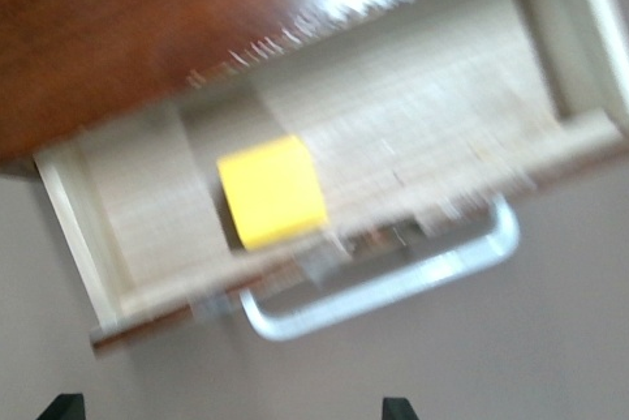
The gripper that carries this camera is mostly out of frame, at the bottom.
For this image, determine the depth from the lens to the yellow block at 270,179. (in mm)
283 mm
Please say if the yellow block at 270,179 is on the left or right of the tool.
right
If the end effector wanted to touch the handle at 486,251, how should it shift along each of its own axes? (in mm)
right by 138 mm, then up by 30 mm, then forward by 135 mm
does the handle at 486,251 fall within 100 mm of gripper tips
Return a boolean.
false
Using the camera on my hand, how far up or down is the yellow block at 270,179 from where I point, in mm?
up by 72 mm
